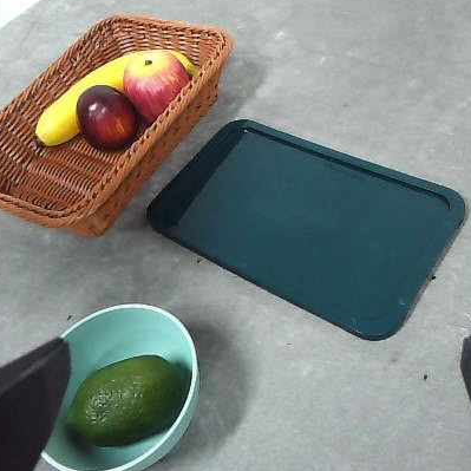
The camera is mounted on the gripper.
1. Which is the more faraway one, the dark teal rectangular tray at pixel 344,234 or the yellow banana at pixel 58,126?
Probably the yellow banana.
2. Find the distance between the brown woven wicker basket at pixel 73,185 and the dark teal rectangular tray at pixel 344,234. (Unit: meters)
About 0.287 m apart.
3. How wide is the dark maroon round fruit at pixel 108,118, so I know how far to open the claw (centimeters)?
roughly 5.7 cm
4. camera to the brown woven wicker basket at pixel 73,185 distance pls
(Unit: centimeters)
That's 55.5 cm.
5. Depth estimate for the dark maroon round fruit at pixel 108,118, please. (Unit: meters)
Estimated at 0.539 m.
